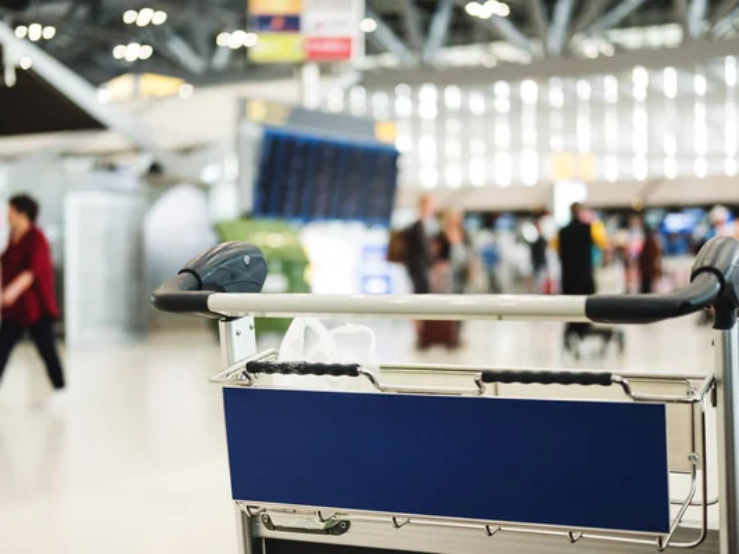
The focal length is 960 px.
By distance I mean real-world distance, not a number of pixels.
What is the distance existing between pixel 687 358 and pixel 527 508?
333 inches

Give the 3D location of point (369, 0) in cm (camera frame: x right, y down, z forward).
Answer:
(0, -814, 2831)

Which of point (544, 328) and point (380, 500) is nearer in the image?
point (380, 500)

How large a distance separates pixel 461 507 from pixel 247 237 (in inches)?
384

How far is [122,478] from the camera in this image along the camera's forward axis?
477cm

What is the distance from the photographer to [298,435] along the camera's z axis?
73.5 inches

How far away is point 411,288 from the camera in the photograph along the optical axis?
1181 cm

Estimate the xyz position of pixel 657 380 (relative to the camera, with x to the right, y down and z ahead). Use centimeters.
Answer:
(66, 24, 222)

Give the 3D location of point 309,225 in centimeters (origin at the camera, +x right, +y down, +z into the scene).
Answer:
(-76, -66, 1227)

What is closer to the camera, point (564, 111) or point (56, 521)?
point (56, 521)

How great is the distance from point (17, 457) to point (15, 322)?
163 centimetres

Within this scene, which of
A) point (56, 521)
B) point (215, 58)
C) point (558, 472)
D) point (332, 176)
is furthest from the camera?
point (215, 58)

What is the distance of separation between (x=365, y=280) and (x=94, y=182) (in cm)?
406

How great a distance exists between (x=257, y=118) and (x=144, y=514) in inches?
298

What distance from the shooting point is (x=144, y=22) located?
900 inches

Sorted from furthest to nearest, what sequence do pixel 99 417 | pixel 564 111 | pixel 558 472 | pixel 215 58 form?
pixel 564 111 > pixel 215 58 > pixel 99 417 > pixel 558 472

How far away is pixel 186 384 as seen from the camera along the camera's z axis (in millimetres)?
8087

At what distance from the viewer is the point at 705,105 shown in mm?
32388

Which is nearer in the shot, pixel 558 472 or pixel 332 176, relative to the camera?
pixel 558 472

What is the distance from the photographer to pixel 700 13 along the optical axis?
66.6 feet

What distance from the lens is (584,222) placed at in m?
9.27

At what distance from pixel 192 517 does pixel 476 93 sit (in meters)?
33.3

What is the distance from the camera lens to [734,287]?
5.73 ft
